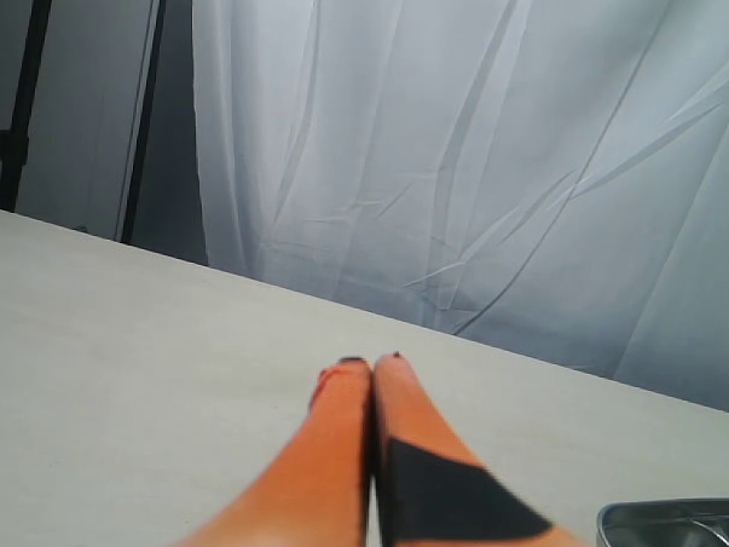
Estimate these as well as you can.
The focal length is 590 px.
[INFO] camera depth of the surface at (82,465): 0.382 metres
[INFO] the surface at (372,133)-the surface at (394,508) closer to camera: the surface at (394,508)
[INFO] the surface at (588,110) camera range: 0.703 metres
